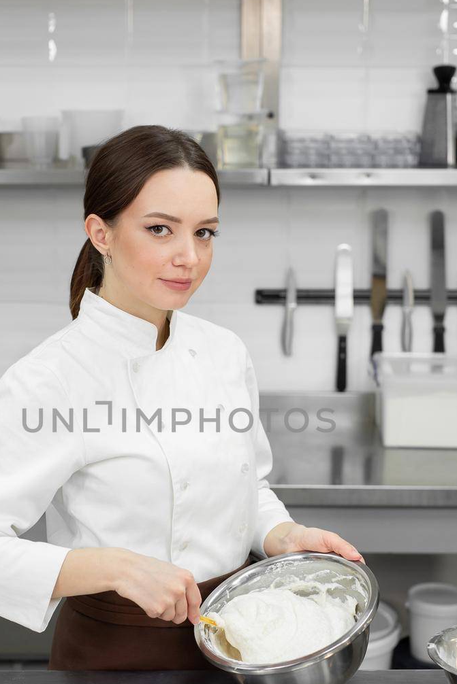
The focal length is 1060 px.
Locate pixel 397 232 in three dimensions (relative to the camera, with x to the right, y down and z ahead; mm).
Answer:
(490, -316, 3133)

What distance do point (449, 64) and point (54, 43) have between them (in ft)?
3.63

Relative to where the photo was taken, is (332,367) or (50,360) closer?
(50,360)

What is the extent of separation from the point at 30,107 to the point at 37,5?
28cm

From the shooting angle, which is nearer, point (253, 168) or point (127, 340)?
point (127, 340)

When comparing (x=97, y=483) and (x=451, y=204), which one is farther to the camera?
(x=451, y=204)

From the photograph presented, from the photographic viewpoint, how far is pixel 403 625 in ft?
10.4

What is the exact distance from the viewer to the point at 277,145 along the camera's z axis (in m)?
3.00

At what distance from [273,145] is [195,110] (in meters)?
0.30

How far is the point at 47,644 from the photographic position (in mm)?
2866

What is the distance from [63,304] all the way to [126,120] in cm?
56

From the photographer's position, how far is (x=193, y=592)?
1350 mm

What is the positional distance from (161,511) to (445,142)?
169cm

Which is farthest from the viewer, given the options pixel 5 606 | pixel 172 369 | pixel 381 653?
pixel 381 653

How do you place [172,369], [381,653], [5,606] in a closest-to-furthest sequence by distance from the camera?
[5,606]
[172,369]
[381,653]

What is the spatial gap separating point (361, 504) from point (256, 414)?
2.40ft

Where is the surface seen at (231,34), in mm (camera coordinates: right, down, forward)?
(6, -863, 3042)

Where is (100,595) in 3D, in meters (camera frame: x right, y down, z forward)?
(-0.20, 0.40, 1.62)

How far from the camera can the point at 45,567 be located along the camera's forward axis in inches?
55.1

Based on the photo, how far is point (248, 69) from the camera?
9.44 ft

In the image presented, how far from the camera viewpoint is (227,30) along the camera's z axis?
3.04 meters

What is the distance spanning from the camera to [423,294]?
313cm

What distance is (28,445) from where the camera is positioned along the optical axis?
151cm
